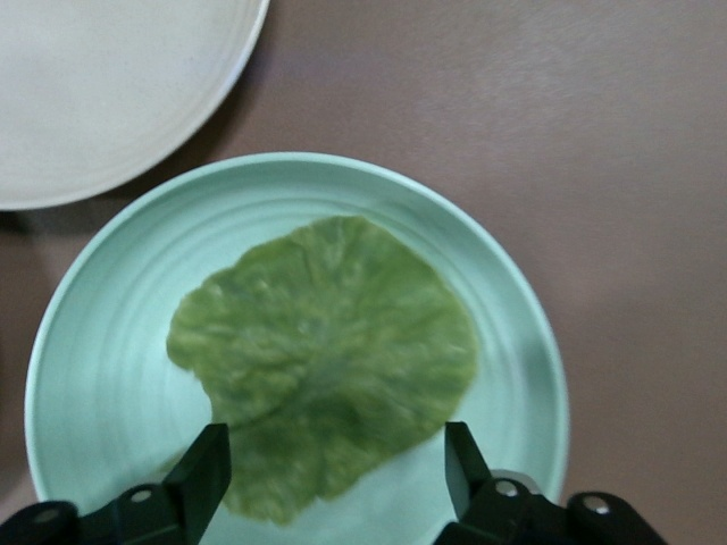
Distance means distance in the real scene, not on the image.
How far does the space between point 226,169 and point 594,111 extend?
0.145m

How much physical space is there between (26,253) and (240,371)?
107 mm

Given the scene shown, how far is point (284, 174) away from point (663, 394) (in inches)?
6.93

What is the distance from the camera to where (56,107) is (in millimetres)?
176

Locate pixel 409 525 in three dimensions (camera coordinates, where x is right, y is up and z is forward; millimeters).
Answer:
(17, -98, 170)

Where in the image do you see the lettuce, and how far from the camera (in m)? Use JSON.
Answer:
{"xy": [329, 346], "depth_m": 0.168}

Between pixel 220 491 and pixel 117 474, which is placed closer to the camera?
pixel 220 491

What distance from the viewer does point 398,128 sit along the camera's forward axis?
0.178 meters

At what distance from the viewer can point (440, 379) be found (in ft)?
0.544

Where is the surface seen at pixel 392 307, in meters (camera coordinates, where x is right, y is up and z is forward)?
(0.010, -0.012, 0.165)

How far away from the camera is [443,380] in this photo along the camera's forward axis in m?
0.166

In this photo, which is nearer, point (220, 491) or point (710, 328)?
point (220, 491)

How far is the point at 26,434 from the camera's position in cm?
15.8

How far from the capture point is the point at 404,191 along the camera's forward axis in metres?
0.156

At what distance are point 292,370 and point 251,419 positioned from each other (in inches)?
1.04

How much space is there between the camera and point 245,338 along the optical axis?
0.170 meters

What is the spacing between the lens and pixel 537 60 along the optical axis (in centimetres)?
17.5

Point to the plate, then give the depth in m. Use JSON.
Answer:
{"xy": [98, 375], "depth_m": 0.170}
